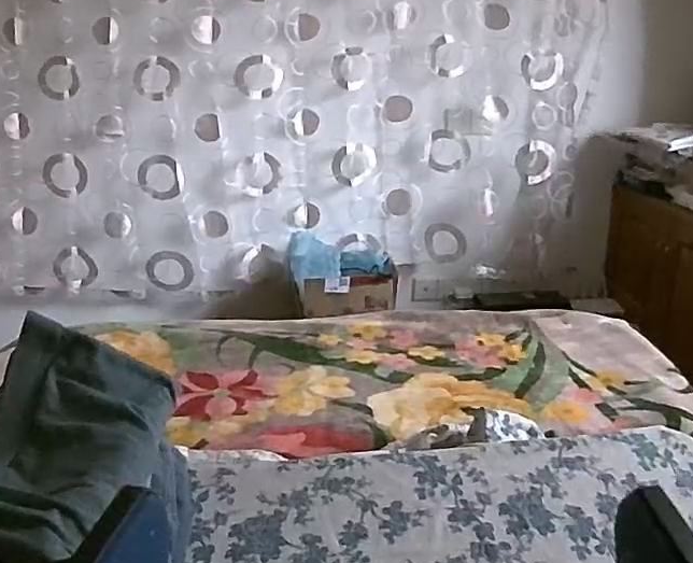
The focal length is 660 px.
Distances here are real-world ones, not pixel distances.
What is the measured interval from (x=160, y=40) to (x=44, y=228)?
0.693 m

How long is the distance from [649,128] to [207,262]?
1.618 metres

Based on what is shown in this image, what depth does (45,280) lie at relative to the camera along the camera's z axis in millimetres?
2047

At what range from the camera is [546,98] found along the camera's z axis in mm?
2159

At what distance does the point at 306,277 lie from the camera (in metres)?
2.076

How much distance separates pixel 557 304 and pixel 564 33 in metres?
0.953

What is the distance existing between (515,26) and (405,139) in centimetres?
54.1

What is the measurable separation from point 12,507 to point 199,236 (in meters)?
1.844

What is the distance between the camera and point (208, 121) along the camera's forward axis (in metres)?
2.003

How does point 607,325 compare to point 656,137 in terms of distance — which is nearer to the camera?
point 607,325

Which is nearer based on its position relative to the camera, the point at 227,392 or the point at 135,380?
the point at 135,380

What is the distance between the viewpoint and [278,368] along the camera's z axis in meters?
1.326

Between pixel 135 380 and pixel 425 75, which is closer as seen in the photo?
pixel 135 380

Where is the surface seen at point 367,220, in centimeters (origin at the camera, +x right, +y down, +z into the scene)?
(6.8, -20.3, 220.5)

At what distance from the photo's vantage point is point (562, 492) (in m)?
0.537

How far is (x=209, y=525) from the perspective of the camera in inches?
19.55

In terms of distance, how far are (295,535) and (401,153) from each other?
1.791 m

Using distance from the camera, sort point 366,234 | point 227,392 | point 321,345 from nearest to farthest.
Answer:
point 227,392 < point 321,345 < point 366,234

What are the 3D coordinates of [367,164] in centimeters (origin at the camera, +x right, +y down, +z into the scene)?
(6.5, -38.1, 215.1)

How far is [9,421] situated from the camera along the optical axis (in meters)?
0.401

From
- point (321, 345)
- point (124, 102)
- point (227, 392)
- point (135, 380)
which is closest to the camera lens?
point (135, 380)

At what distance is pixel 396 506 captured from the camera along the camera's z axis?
0.521 meters

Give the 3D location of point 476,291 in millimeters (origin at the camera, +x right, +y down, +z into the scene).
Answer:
(451, 32, 2305)
